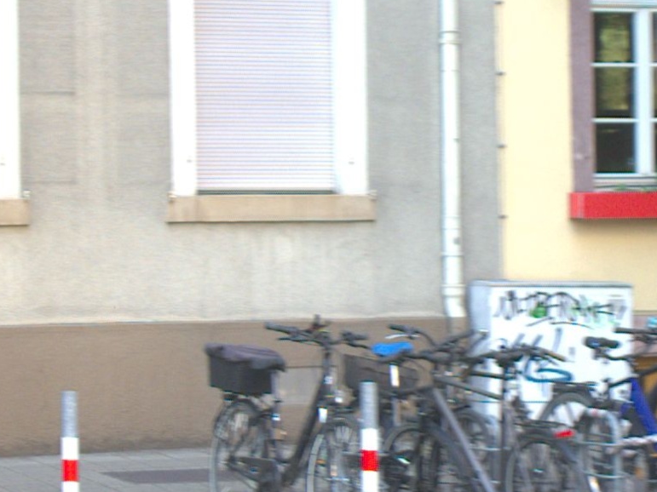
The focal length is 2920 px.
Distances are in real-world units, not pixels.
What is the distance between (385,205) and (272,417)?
13.4ft

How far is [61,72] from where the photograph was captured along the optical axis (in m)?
19.4

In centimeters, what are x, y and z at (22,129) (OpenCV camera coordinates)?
(-203, -77, 1929)

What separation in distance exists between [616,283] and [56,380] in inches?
159

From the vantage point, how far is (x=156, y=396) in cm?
1953

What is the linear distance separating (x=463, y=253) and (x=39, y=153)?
3.16 meters

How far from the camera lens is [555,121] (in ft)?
68.2

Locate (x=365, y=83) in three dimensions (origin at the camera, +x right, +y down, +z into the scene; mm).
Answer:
(251, -1120, 20318)

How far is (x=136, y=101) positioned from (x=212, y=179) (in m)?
0.75

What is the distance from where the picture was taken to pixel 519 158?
20644 mm

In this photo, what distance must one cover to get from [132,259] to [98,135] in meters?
0.86

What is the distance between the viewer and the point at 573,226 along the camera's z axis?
2082 cm

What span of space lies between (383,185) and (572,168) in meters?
1.46

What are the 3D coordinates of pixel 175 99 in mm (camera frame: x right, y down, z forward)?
(-1028, -985, 19647)

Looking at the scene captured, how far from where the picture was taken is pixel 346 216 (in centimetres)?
2010

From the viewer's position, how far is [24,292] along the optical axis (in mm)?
19248

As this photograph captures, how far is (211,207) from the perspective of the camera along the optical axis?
19.7m

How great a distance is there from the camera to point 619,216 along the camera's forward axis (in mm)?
20788
